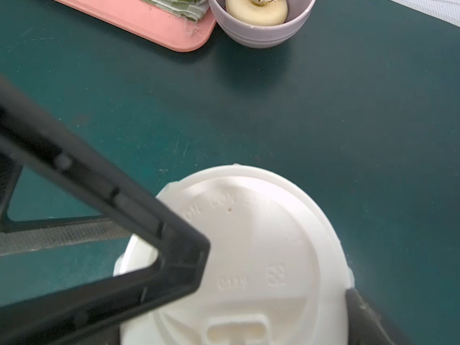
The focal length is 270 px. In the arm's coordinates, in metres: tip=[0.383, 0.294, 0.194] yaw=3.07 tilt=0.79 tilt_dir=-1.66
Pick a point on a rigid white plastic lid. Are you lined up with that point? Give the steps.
Rigid white plastic lid: pixel (251, 340)
Going straight down, the gripper lands at: (224, 311)
Offset right in the image ≈ 0.010 m
Offset up in the image ≈ -0.008 m
Image right, in the arm's axes = (cos(yaw), sin(yaw)) = (cos(3.07), sin(3.07)) = (-0.997, 0.072)
Image up, in the arm's axes = (-sin(yaw), cos(yaw)) = (-0.072, -0.997)
Move = offset right × image right + offset up × image up = 0.010 × (-0.997, 0.072) + (-0.008) × (-0.072, -0.997) = (-0.009, 0.009) m
New position = tip + move = (0.383, 0.294) + (-0.009, 0.009) = (0.374, 0.303) m
Distance to move = √((-0.009)² + 0.009²) = 0.013 m
Lined up (within 0.02 m)? 0.013 < 0.02, so yes
